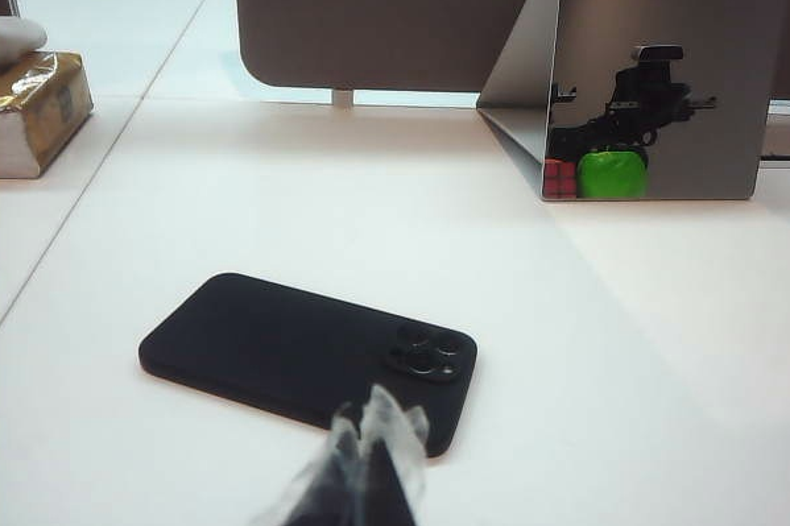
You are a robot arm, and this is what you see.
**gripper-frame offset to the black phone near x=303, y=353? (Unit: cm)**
Left 5.1 cm, down 12.9 cm, forward 16.8 cm.

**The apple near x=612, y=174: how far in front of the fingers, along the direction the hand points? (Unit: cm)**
39.1 cm.

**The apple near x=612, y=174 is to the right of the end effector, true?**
Yes.

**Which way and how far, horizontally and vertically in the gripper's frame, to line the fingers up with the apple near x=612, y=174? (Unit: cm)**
Right 16.6 cm, down 13.0 cm.

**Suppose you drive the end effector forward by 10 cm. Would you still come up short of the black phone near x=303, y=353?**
Yes.

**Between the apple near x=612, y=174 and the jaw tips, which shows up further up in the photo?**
The apple near x=612, y=174.

